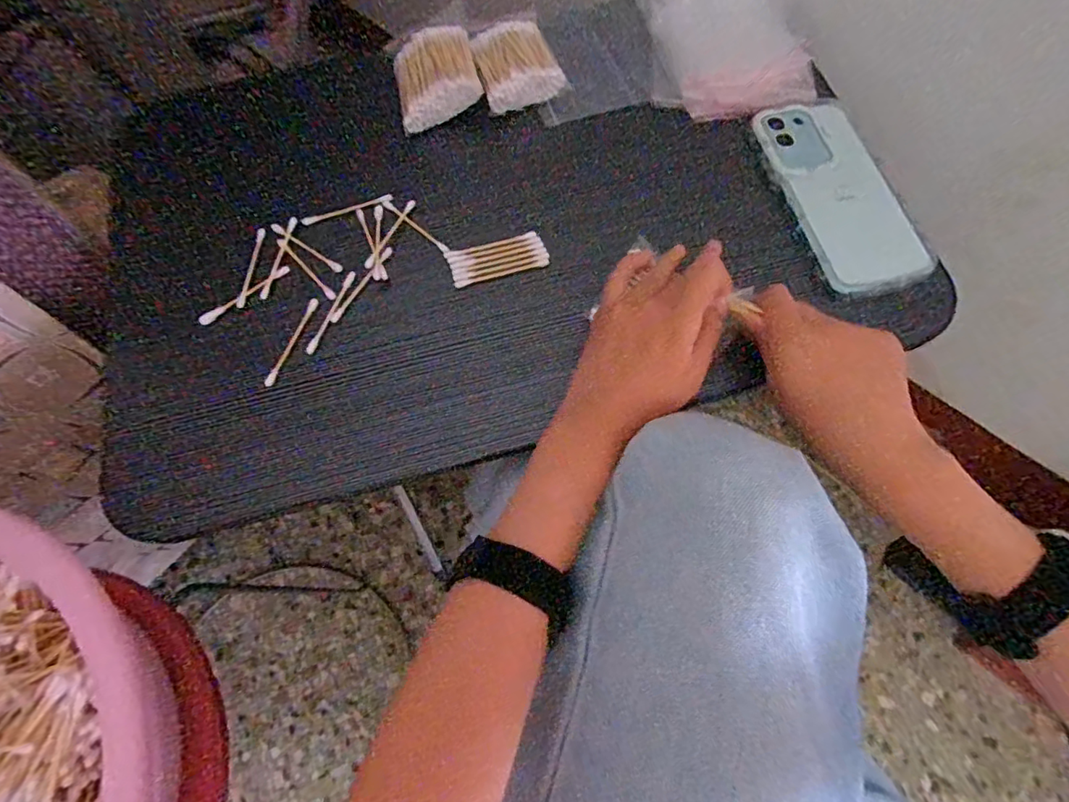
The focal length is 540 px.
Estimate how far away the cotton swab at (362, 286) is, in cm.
39.0
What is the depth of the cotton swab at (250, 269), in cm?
39.9
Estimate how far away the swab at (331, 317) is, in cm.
38.1
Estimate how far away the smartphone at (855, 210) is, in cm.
39.6
